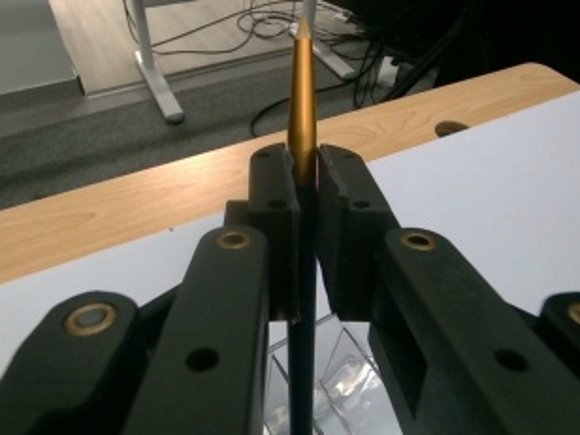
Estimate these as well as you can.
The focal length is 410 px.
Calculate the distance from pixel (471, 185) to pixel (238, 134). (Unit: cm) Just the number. 117.7
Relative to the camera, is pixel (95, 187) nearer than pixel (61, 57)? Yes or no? yes
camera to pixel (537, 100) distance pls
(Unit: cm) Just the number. 54.7
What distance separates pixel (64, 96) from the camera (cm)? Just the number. 152.5
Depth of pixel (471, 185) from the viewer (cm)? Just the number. 39.8
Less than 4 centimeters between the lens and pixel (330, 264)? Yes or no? no
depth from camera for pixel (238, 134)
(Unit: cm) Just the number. 148.4
